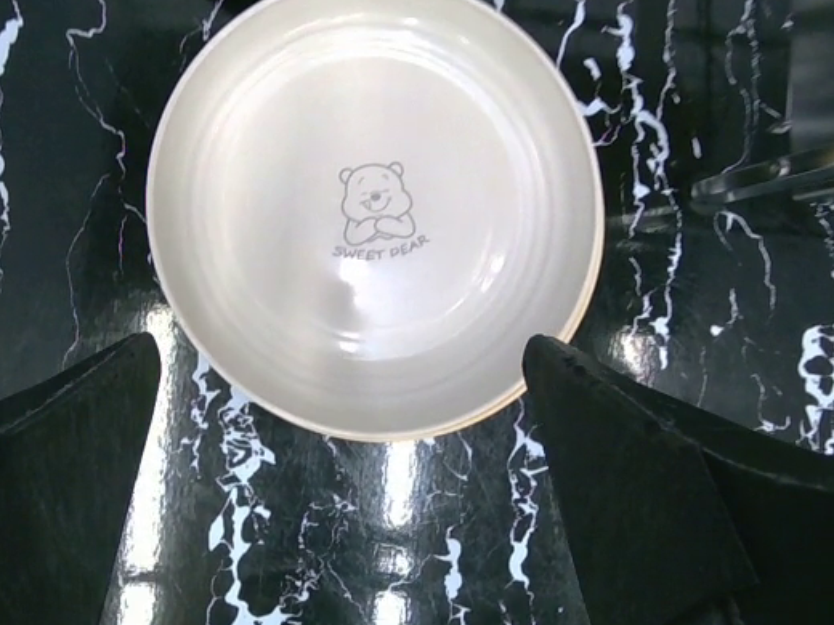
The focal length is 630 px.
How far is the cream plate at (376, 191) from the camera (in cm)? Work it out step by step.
Actual size ≈ 19.3 cm
Edges: (148, 206), (602, 206)
Apparent size = 602 − 148 = 454 px
Distance from the camera = focal length × actual size / apparent size = 630 × 19.3 / 454 = 26.8 cm
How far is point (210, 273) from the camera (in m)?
0.271
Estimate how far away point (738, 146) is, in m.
0.327
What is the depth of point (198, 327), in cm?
25.7
